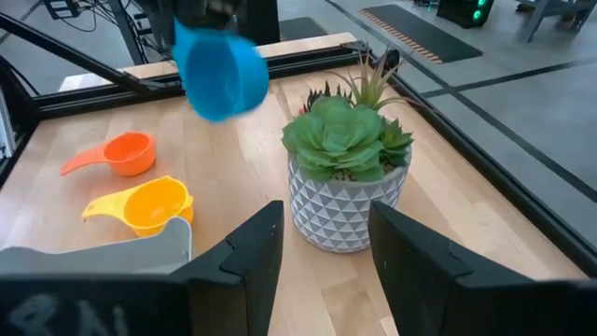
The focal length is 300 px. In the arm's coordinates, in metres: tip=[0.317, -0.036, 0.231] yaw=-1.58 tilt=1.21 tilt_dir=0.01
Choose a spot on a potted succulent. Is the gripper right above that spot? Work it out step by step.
Potted succulent: pixel (345, 177)
Spot straight below the gripper: below the image
Gap right in the image: about 0.027 m
Gap up in the image: about 0.137 m
Image right, in the arm's axes = (cos(yaw), sin(yaw)) = (cos(-1.58), sin(-1.58)) = (-0.009, -1.000)
Image up, in the arm's axes = (-sin(yaw), cos(yaw)) = (1.000, -0.009)
Move = gap right * image right + gap up * image up = 0.027 * (-0.009, -1.000) + 0.137 * (1.000, -0.009) = (0.137, -0.028) m
New position = tip + move = (0.317, -0.036) + (0.137, -0.028) = (0.454, -0.064) m
Distance to move = sqrt(0.137^2 + (-0.028)^2) = 0.140 m
Lined up (within 0.02 m)? 0.140 >= 0.02, so no
